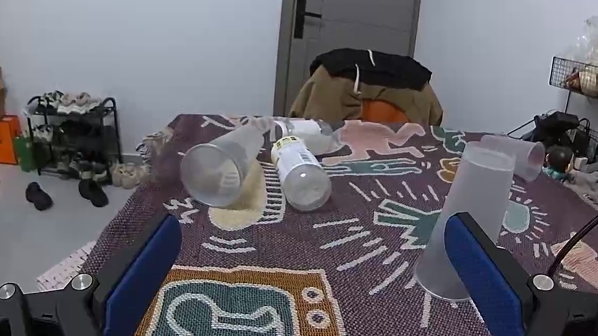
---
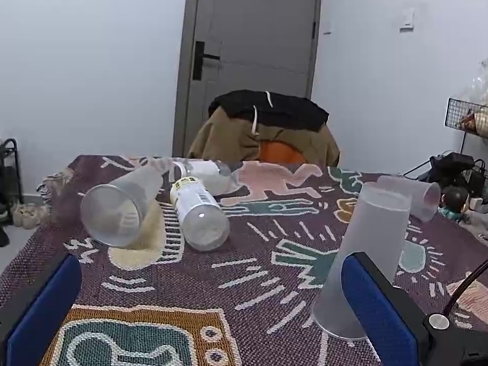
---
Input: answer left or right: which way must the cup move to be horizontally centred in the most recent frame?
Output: left
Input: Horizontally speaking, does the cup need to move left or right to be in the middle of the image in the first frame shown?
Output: left
